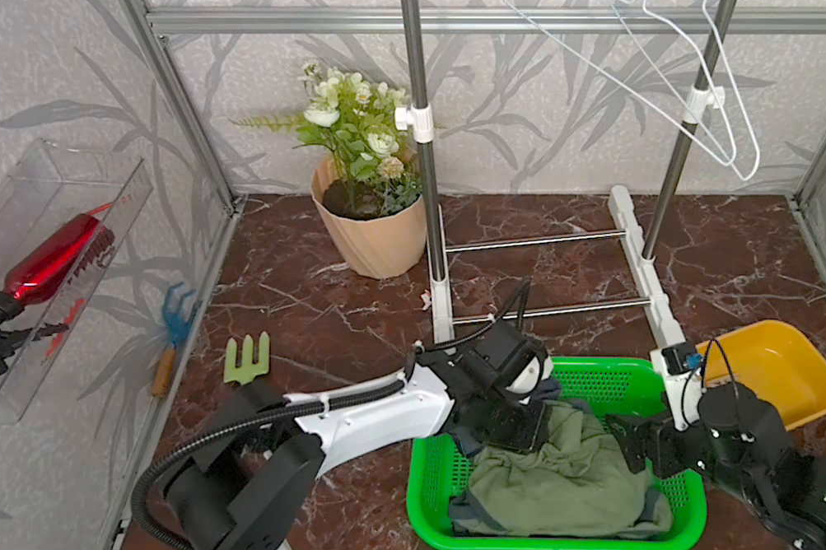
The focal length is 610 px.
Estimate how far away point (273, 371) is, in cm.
98.3
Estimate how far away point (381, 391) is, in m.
0.564
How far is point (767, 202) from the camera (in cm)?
122.7
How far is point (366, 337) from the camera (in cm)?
102.8
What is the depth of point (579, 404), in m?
0.861
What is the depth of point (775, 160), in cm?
121.5
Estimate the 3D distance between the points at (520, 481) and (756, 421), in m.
0.335
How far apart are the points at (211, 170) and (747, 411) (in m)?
1.039
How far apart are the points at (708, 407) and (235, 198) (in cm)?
102.4
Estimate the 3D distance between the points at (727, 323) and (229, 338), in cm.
85.2
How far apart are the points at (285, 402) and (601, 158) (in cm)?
86.7
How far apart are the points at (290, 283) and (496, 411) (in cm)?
53.8
